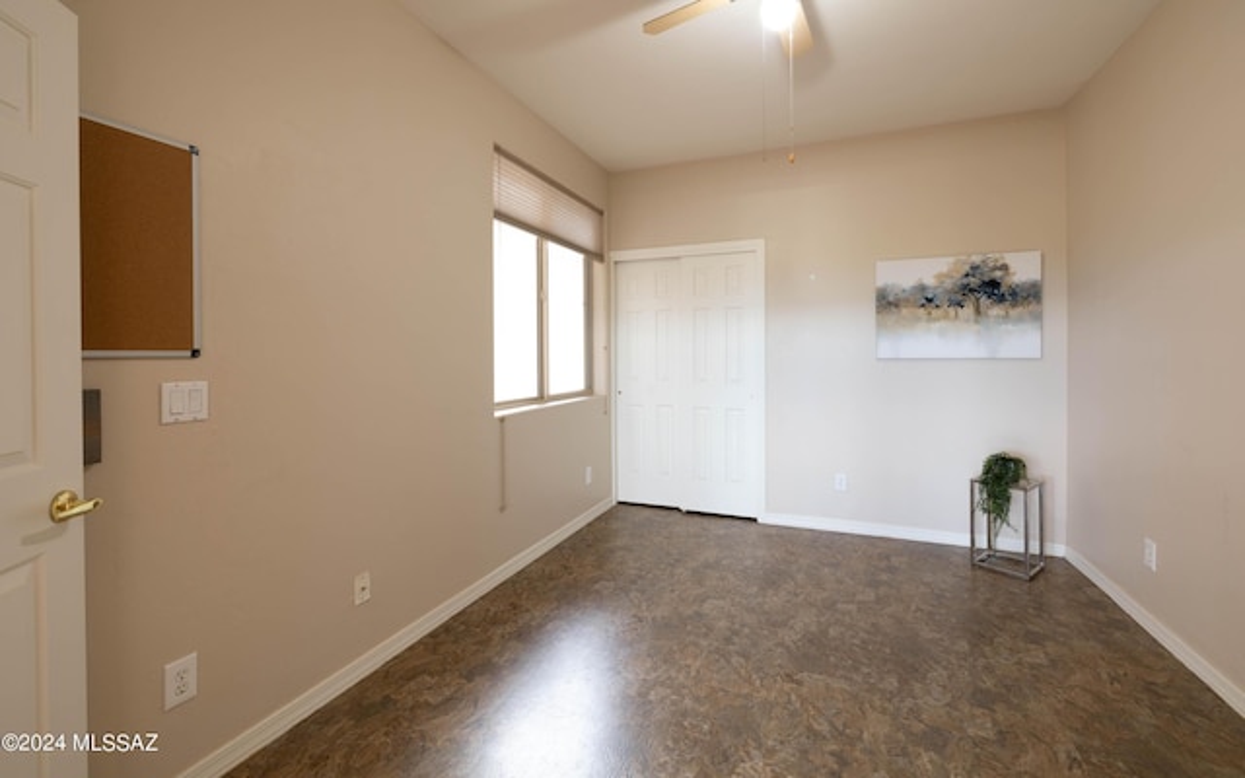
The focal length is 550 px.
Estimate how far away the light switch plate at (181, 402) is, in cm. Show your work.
Edges: (160, 402), (208, 402)
Physical span ~ 13.7 cm
Span in pixels = 208 - 160 = 48 px
Distance from the camera = focal length * physical span / span in pixels = 550 * 13.7 / 48 = 157.0 cm
